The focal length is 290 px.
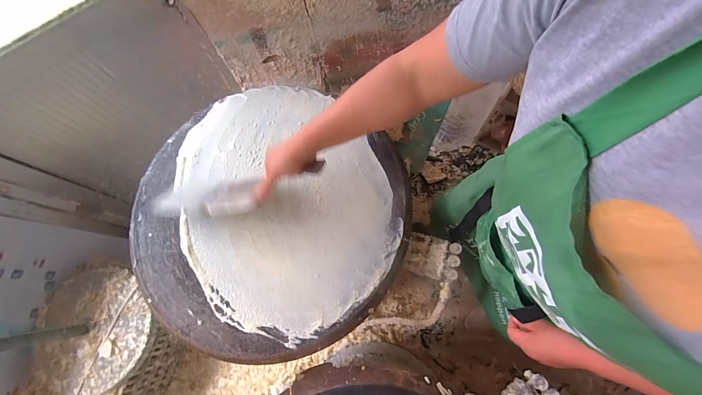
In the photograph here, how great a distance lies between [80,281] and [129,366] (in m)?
0.392

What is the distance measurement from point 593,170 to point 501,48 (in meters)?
0.132

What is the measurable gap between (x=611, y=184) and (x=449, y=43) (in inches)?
7.73

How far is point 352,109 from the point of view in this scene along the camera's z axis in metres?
0.419

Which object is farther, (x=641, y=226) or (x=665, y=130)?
(x=641, y=226)

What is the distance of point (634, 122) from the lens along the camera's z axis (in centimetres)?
18.4

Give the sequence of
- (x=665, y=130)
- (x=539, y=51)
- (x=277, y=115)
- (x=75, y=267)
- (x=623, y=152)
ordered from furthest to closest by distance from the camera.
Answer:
1. (x=75, y=267)
2. (x=277, y=115)
3. (x=539, y=51)
4. (x=623, y=152)
5. (x=665, y=130)

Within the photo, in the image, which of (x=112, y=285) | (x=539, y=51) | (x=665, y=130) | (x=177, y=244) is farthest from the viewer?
(x=112, y=285)

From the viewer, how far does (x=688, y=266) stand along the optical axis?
0.177m

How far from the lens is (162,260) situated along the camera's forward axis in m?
0.654

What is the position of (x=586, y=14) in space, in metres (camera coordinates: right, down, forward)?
(0.154, -0.119, 0.192)

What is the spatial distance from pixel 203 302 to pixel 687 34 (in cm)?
73.6

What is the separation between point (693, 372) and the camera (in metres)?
0.188

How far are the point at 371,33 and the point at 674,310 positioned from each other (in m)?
0.876

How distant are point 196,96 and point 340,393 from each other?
3.588 feet

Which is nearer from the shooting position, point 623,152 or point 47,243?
point 623,152

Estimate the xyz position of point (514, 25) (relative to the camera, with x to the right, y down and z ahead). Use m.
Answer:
(0.134, -0.141, 0.242)

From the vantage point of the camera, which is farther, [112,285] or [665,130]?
[112,285]

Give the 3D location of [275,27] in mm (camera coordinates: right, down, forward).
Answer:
(-208, -466, 810)

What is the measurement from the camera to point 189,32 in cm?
92.7

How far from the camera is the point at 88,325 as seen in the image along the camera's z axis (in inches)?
40.04

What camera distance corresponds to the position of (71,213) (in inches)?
44.05

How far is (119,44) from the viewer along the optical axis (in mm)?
837
